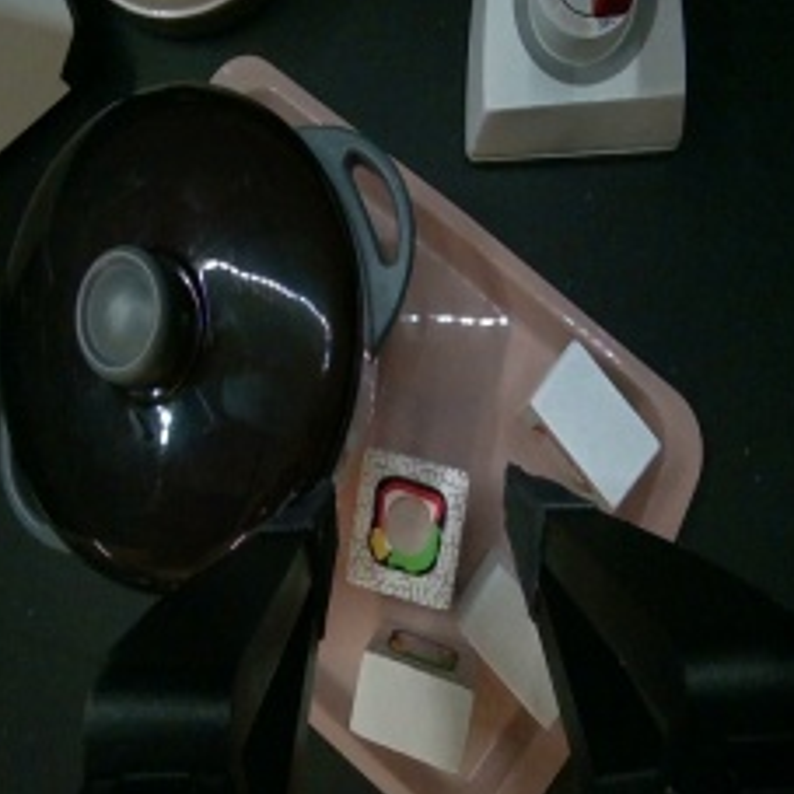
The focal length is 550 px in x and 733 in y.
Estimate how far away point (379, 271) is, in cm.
16.3
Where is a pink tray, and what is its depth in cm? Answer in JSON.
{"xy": [662, 484], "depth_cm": 19.6}
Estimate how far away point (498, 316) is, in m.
0.213
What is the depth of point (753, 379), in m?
0.200
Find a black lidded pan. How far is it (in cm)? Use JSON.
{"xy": [173, 323], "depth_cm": 13.8}
